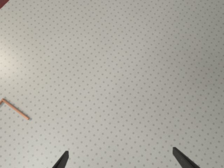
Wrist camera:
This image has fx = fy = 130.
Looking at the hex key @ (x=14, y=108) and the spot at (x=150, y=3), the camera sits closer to the hex key @ (x=14, y=108).
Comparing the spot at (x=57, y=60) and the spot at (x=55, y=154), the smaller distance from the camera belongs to the spot at (x=55, y=154).
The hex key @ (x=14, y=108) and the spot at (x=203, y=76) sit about 33.3 centimetres from each other.
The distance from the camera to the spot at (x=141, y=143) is 20.6 centimetres.
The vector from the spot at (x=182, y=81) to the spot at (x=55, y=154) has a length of 24.6 centimetres.
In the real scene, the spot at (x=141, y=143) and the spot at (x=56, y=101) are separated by 15.9 centimetres, point to point.
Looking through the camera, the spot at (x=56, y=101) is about 21.8 centimetres away.
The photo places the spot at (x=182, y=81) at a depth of 22.7 centimetres.
